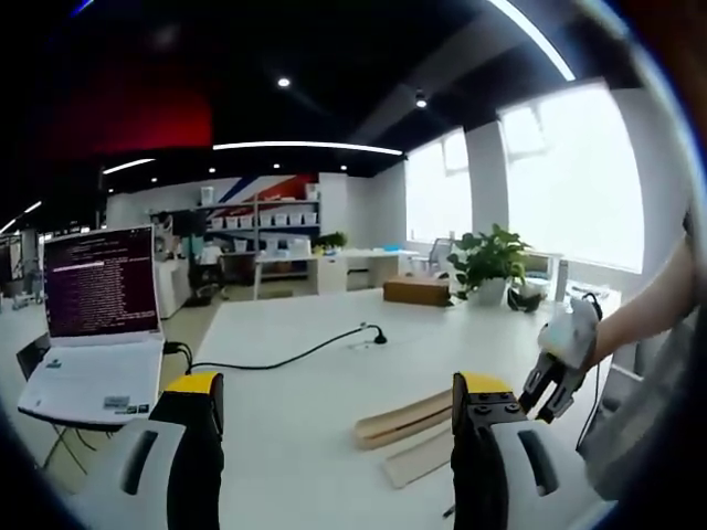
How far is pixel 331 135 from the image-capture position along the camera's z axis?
12.875 ft

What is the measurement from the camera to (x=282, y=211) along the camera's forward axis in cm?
532.8

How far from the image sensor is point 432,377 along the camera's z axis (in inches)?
17.73

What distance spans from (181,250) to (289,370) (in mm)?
4961

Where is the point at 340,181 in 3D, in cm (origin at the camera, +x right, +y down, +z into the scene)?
(-25.5, -227.0, 572.9)

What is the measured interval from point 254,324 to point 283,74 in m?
3.14

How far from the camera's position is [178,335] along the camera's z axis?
2384 mm

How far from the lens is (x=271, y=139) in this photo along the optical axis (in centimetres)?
391.8

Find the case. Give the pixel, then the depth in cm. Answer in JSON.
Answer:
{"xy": [403, 417], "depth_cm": 33.2}

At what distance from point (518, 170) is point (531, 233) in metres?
0.81

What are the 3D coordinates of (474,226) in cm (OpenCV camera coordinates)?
(176.5, -61.4, 297.2)

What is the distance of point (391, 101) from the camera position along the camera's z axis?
2.77 meters

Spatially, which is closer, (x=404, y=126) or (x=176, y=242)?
(x=404, y=126)

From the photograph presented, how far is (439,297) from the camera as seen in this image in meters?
0.91

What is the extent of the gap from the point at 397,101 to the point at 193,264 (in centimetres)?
478.2

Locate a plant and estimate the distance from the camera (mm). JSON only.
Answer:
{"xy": [486, 254], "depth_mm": 878}

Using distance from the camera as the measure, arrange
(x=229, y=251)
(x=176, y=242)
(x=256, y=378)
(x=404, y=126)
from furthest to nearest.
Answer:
1. (x=229, y=251)
2. (x=176, y=242)
3. (x=404, y=126)
4. (x=256, y=378)

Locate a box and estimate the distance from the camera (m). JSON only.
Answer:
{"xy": [417, 289], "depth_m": 0.956}

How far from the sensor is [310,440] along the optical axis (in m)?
0.30

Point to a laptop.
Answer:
[94, 331]
